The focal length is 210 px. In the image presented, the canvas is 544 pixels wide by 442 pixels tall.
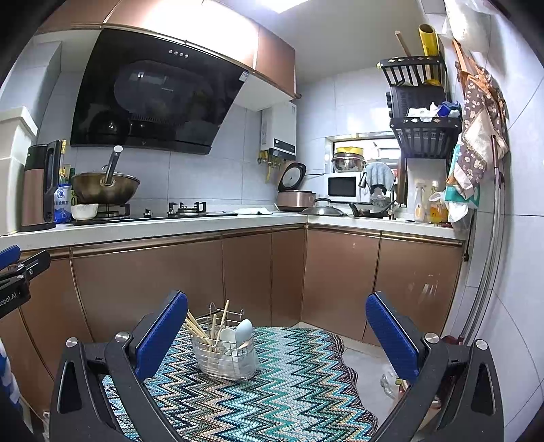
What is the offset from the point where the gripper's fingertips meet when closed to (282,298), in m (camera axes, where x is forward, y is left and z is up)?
(1.010, -0.031, -0.342)

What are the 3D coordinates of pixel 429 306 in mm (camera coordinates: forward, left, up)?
(792, -765, -376)

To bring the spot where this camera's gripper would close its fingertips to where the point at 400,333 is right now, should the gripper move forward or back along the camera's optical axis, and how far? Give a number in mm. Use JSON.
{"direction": "back", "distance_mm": 53}

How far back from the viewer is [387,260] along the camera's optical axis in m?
0.945

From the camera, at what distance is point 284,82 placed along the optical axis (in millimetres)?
1182

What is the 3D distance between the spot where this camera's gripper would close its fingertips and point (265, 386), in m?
0.398

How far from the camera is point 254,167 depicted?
162.6 centimetres

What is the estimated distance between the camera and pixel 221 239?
0.785 m

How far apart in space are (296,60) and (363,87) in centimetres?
63.5

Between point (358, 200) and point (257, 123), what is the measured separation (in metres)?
1.035

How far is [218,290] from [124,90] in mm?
956

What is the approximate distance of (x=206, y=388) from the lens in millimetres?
350

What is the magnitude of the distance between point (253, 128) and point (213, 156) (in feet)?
1.542

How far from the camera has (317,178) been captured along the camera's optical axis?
1.789 meters

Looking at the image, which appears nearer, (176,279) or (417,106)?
(176,279)

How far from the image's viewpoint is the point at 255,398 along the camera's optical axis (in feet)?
1.108

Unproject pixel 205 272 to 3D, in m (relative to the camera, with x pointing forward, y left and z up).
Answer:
(0.745, 0.267, -0.156)

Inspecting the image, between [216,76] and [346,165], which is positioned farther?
[346,165]

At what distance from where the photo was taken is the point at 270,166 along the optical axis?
1.729 metres

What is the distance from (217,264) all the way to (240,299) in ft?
0.719

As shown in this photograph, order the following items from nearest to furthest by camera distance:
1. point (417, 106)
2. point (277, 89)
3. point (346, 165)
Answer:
point (417, 106)
point (277, 89)
point (346, 165)

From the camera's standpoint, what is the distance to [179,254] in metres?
0.653

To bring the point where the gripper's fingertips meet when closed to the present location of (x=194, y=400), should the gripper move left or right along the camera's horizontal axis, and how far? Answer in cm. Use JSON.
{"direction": "left", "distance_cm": 17.4}

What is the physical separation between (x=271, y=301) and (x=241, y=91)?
1.346 m

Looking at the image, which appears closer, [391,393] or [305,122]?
[391,393]

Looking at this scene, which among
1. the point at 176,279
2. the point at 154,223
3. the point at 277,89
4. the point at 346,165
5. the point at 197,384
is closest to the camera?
the point at 197,384

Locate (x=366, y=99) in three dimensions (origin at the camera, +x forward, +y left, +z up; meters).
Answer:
(1.422, -0.764, 1.130)
